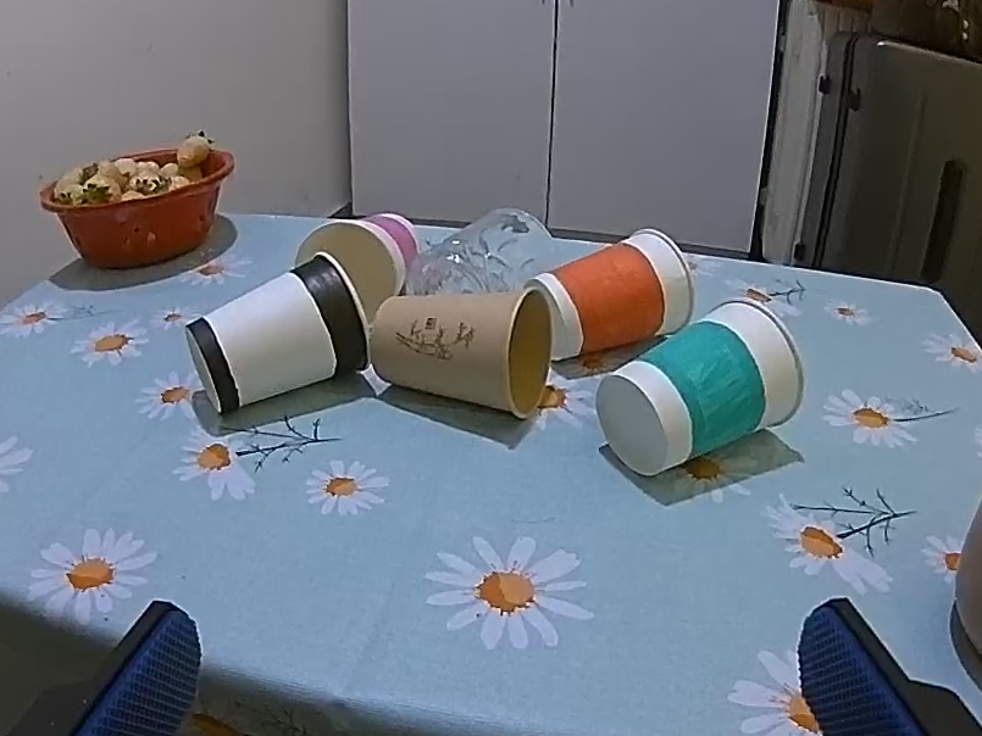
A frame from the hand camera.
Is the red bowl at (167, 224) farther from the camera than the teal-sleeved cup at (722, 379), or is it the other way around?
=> The red bowl is the farther one.
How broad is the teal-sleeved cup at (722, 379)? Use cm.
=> roughly 5.9 cm
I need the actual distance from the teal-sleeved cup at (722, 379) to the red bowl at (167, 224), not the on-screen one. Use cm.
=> About 47.3 cm apart.
